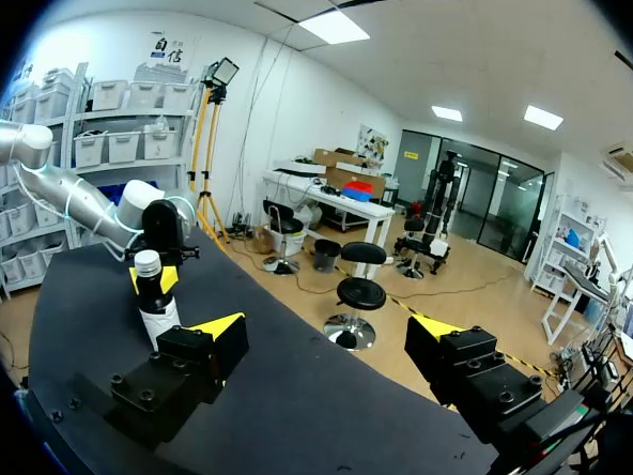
**What is the true 3D distance from pixel (354, 282) to pixel (311, 93)?**
approximately 2.56 m

**So how far away from us is pixel (435, 419) in this picture?**
approximately 0.24 m

**which is deeper pixel (205, 306) or pixel (354, 282)**
pixel (354, 282)

